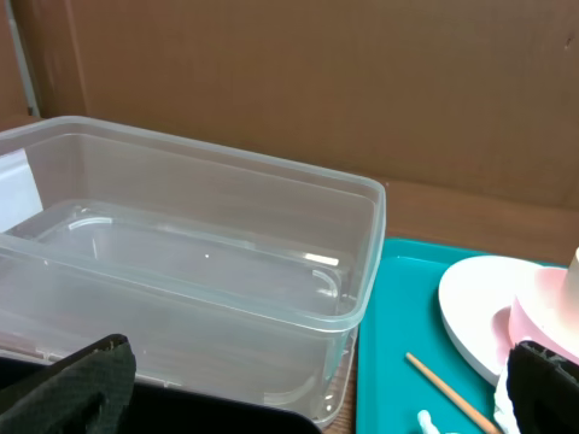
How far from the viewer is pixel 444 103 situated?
54.1 cm

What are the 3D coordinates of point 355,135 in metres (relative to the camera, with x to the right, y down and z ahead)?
(0.102, -0.125, 0.595)

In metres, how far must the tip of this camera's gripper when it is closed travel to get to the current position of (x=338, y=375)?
0.200

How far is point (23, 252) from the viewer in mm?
219

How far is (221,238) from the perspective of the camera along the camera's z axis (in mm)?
413

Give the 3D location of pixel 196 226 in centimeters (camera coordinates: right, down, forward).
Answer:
(-9.8, 1.0, 42.4)

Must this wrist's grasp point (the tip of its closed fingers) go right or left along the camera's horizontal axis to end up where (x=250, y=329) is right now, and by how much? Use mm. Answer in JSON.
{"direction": "left", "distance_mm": 28}

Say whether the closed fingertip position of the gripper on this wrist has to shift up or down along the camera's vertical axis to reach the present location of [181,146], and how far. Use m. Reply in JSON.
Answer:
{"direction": "up", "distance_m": 0.099}

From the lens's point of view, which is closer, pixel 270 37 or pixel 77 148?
pixel 77 148

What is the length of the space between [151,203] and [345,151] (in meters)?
0.311

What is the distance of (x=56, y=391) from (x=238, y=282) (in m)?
0.290

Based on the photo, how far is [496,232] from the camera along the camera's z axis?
0.496m

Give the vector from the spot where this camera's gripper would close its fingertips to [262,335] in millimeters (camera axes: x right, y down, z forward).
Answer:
(-22, 31, 123)

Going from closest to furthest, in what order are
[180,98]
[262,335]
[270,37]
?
[262,335], [270,37], [180,98]

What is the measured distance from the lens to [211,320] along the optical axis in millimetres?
218

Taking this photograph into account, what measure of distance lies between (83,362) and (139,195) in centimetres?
35.8

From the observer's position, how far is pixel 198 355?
0.254m

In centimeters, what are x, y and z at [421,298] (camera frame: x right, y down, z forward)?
(12.6, 7.8, 36.3)

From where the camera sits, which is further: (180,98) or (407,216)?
(180,98)

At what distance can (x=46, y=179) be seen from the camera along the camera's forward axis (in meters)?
0.387

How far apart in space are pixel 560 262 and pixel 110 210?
0.521 m

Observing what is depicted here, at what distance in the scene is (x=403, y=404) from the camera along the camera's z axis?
26.5 cm

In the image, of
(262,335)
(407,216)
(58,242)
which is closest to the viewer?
(262,335)

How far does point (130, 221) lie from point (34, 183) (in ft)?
0.294

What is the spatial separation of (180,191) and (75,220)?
11.0cm

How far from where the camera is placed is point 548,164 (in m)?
0.553

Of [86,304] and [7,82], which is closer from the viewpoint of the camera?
[86,304]
